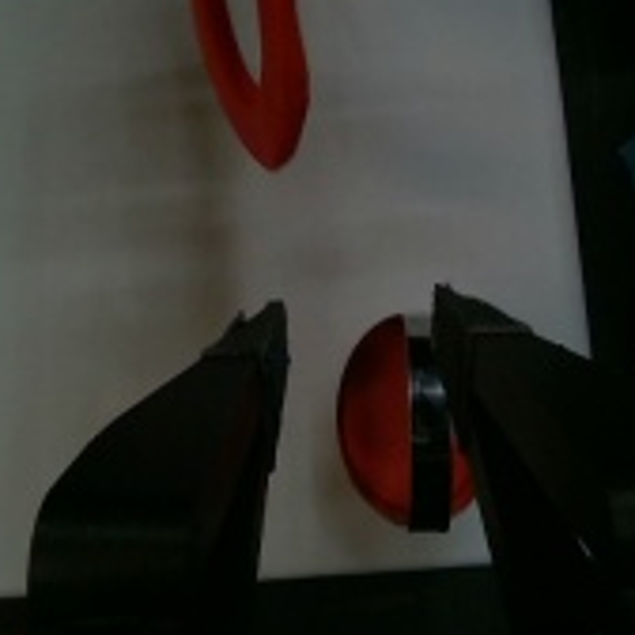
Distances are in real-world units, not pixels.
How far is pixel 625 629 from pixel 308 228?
17.2 centimetres

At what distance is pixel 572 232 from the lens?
0.219 metres

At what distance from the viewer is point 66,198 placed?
9.38 inches

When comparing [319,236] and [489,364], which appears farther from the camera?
[319,236]

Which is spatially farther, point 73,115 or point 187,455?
point 73,115

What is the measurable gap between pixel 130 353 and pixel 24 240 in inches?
2.27

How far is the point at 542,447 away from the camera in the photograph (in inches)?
3.46

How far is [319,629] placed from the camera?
0.749 ft

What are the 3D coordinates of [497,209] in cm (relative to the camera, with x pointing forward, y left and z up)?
(22.1, -6.8, 3.1)

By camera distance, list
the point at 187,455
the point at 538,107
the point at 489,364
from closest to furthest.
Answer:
the point at 187,455
the point at 489,364
the point at 538,107

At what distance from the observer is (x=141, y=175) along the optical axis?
23.6 cm

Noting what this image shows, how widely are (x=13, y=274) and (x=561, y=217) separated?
8.48 inches

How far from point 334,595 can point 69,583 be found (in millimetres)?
168

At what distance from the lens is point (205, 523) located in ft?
0.261

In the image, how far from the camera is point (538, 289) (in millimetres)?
216

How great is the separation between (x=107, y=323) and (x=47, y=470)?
4.8cm

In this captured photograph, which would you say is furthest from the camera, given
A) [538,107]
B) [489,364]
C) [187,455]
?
[538,107]

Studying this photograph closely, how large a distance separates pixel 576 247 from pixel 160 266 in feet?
0.524

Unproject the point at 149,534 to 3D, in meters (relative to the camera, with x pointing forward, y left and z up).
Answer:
(0.073, 0.020, -0.019)

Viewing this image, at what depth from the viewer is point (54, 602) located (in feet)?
0.240

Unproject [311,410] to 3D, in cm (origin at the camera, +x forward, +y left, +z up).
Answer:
(22.6, 0.2, -2.6)

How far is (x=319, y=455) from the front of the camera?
22.6 cm

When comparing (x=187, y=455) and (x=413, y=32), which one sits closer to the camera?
(x=187, y=455)
